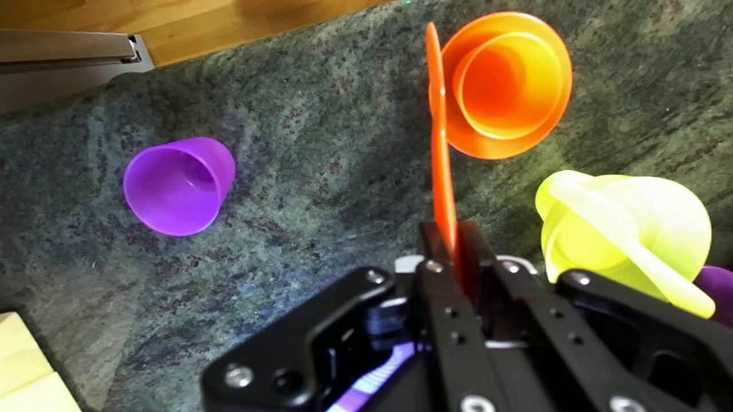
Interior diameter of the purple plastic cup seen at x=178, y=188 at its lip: 71 mm
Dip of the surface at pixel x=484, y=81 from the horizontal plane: 1 deg
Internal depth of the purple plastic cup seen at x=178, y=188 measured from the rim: 82 mm
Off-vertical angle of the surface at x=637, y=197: 82 deg
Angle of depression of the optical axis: 69 deg
